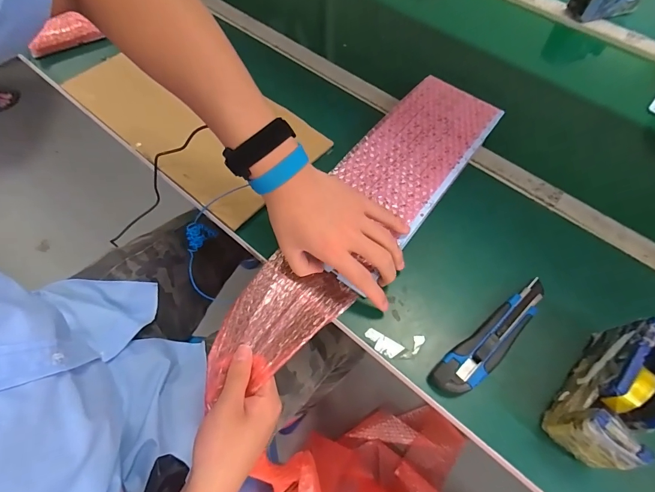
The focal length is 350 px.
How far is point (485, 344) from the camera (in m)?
0.374
